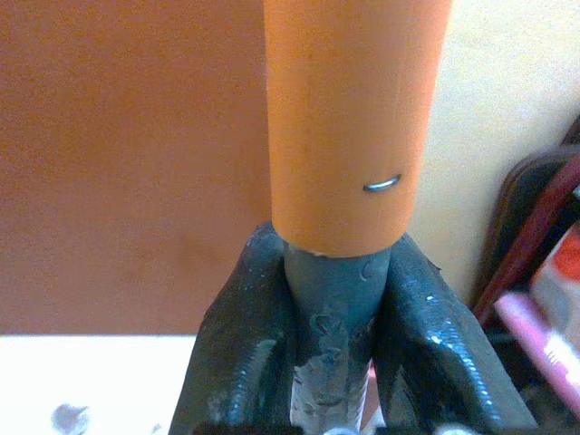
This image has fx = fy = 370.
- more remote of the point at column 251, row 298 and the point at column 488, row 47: the point at column 488, row 47
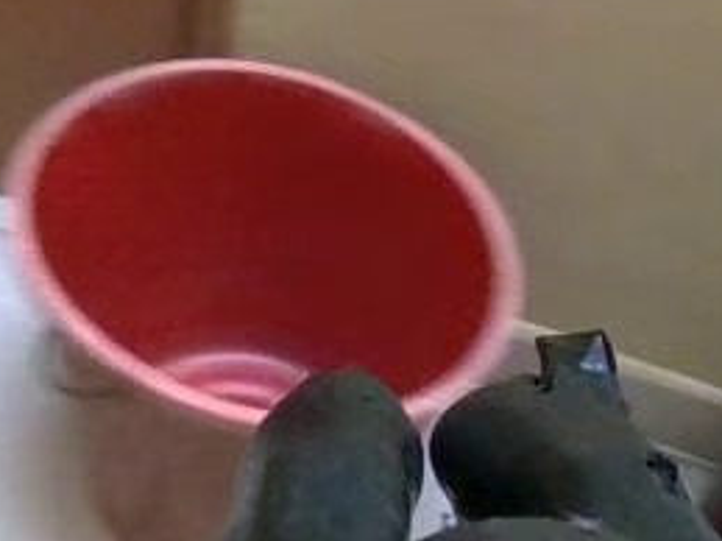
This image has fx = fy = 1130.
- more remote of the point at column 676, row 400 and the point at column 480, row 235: the point at column 676, row 400
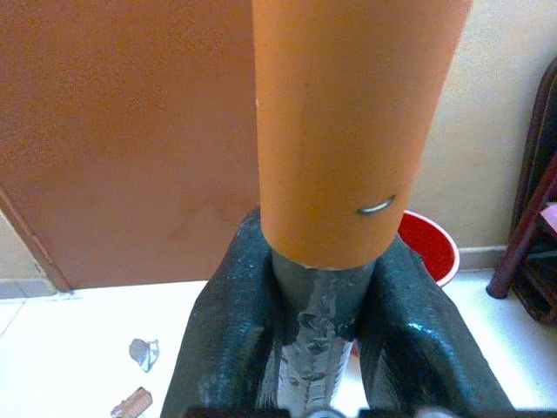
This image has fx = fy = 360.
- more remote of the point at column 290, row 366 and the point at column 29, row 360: the point at column 29, row 360
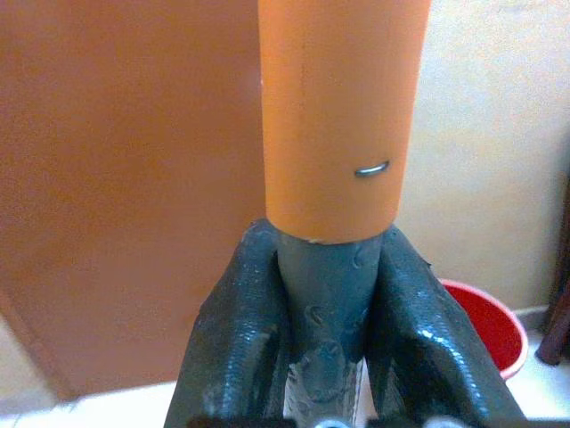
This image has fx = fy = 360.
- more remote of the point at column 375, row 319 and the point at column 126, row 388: the point at column 126, row 388
